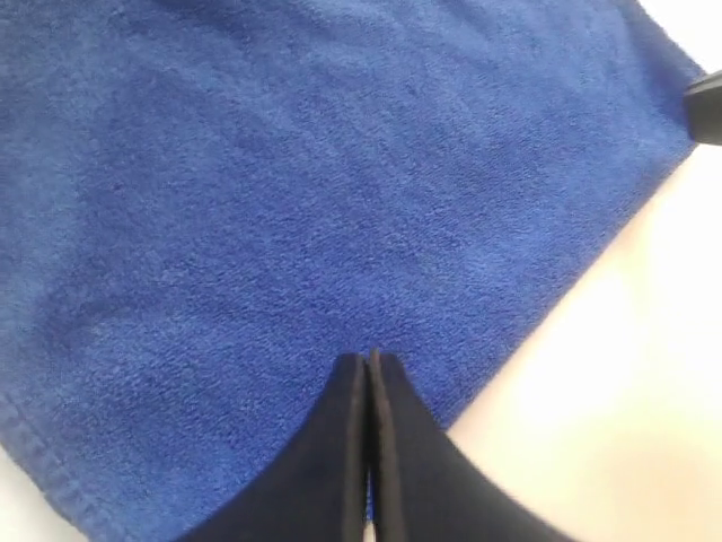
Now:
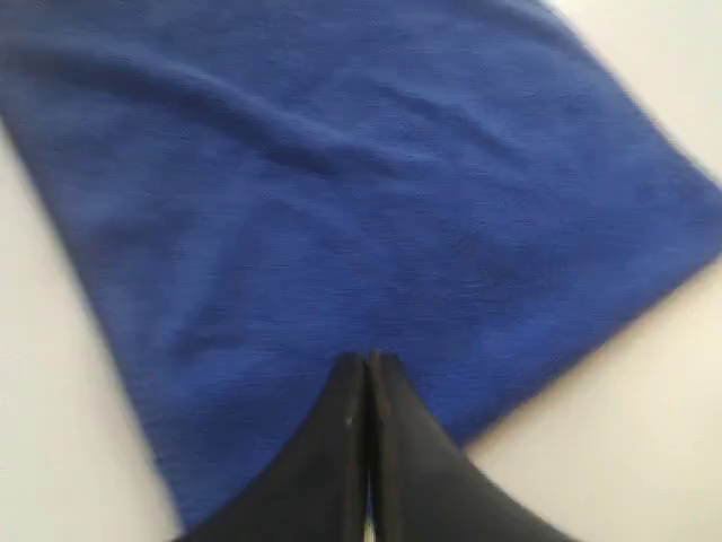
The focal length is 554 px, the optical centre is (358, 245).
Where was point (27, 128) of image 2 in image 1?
out of view
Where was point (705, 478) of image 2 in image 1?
[601, 479]
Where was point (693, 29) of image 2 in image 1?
out of view
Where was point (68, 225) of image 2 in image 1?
out of view
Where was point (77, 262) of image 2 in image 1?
out of view
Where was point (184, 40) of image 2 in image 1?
out of view
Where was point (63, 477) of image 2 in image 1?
out of view
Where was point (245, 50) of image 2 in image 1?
out of view
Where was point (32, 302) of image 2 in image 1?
out of view
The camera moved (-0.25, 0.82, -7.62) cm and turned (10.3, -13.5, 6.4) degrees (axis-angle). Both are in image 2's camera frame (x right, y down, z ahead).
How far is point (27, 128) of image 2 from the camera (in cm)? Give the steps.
In image 1: out of view, so can't triangulate
Estimated depth ≈ 23.8 cm
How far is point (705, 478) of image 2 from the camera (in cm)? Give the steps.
In image 1: (601, 479)
Lens distortion: small
Corrected for the turn = (601, 479) rotated by (-10.3, 13.5, -6.4) degrees = (858, 614)
Parallax in x = 858 - 705 = 153 px
Pixels from centre = 858 - 358 = 500 px
Depth = (focal length * move right - pixels from centre * move ahead) / parallax = (554 * (-0.25) - 500 * (-7.62)) / 153 = (-138.5 - (-3810)) / 153 = 3671.5 / 153 = 24.0 cm
